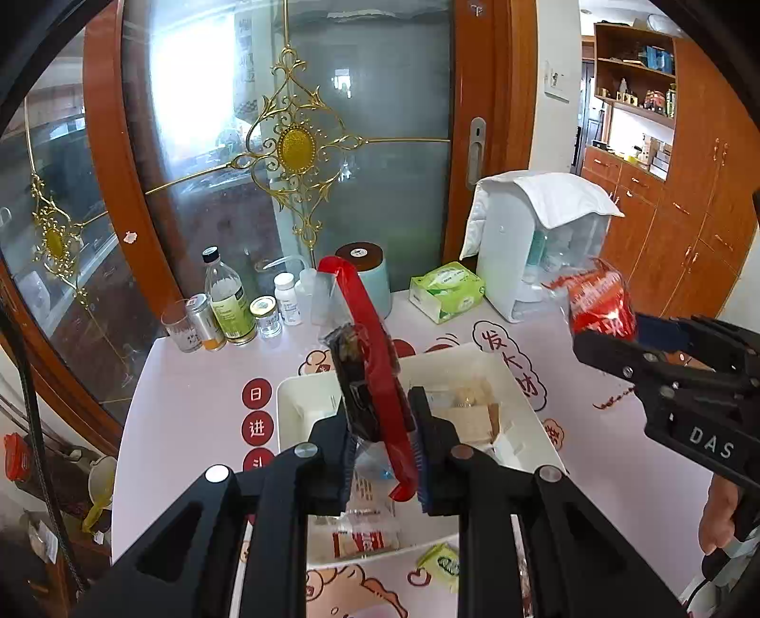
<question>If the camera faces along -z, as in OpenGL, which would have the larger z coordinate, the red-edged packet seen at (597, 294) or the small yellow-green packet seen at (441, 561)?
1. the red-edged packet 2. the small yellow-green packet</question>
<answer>1.</answer>
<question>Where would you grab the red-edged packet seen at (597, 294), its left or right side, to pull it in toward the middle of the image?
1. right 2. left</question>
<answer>2.</answer>
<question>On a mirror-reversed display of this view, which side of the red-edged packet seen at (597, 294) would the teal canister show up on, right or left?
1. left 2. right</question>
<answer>2.</answer>
